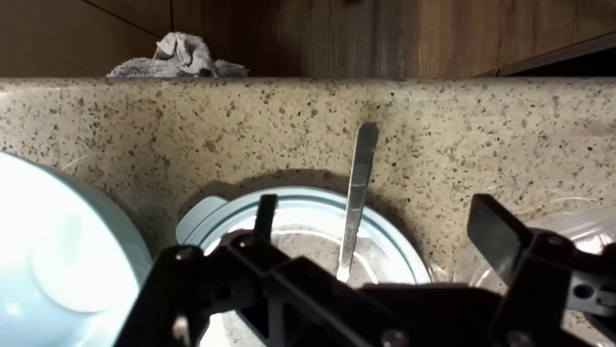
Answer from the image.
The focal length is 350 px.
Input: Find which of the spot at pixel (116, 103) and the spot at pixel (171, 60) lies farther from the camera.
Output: The spot at pixel (171, 60)
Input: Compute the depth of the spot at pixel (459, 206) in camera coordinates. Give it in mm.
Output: 237mm
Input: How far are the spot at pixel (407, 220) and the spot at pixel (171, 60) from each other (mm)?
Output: 260mm
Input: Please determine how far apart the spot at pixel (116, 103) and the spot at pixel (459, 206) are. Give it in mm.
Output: 244mm
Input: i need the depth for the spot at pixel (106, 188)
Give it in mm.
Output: 251mm
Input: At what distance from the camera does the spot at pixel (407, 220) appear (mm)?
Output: 241mm
